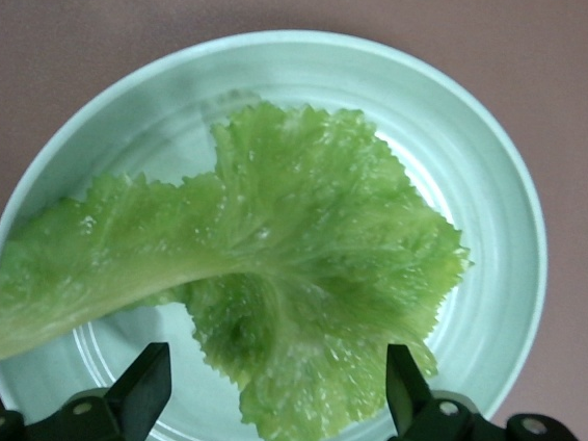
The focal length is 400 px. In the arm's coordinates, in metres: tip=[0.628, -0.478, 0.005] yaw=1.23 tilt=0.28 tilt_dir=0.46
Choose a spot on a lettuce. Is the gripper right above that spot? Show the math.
Lettuce: at (305, 259)
Spot straight below the gripper: (278, 370)
Gap right in the picture ≈ 0.011 m
Gap up in the picture ≈ 0.050 m
Picture right, in the arm's axes = (cos(yaw), sin(yaw)) = (cos(1.23), sin(1.23)) = (0.334, 0.942)
Picture up, in the arm's axes = (-sin(yaw), cos(yaw)) = (-0.942, 0.334)
Move = gap right × picture right + gap up × picture up = 0.011 × (0.334, 0.942) + 0.050 × (-0.942, 0.334) = (-0.043, 0.027) m
New position = tip + move = (0.628, -0.478) + (-0.043, 0.027) = (0.585, -0.451) m
Distance to move = √((-0.043)² + 0.027²) = 0.051 m
Lined up (within 0.02 m)? 0.051 ≥ 0.02, so no
